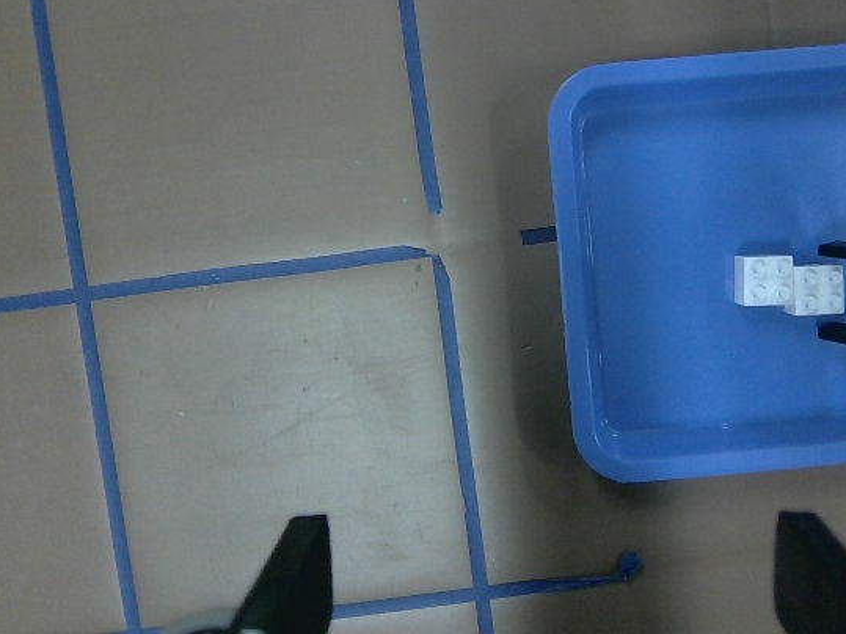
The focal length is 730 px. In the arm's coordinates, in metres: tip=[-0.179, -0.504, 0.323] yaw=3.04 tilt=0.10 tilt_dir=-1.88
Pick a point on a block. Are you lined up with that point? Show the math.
Block: pixel (763, 276)
Where the gripper would land: (512, 340)
Gap right in the image ≈ 0.163 m
Gap up in the image ≈ 0.041 m
Image right, in the arm's axes = (cos(yaw), sin(yaw)) = (cos(3.04), sin(3.04)) = (-0.995, 0.101)
Image up, in the arm's axes = (-sin(yaw), cos(yaw)) = (-0.101, -0.995)
Move = gap right × image right + gap up × image up = 0.163 × (-0.995, 0.101) + 0.041 × (-0.101, -0.995) = (-0.166, -0.024) m
Goal = tip + move = (-0.179, -0.504) + (-0.166, -0.024) = (-0.345, -0.528) m
Length of the move = √((-0.166)² + (-0.024)²) = 0.168 m
Lined up (within 0.02 m)? 0.168 ≥ 0.02, so no
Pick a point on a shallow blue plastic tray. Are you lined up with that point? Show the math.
Shallow blue plastic tray: pixel (696, 162)
Where the gripper would land: (512, 340)
Gap right in the image ≈ 0.125 m
Gap up in the image ≈ 0.117 m
Image right, in the arm's axes = (cos(yaw), sin(yaw)) = (cos(3.04), sin(3.04)) = (-0.995, 0.101)
Image up, in the arm's axes = (-sin(yaw), cos(yaw)) = (-0.101, -0.995)
Move = gap right × image right + gap up × image up = 0.125 × (-0.995, 0.101) + 0.117 × (-0.101, -0.995) = (-0.136, -0.104) m
Goal = tip + move = (-0.179, -0.504) + (-0.136, -0.104) = (-0.315, -0.608) m
Length of the move = √((-0.136)² + (-0.104)²) = 0.171 m
Lined up (within 0.02 m)? 0.171 ≥ 0.02, so no
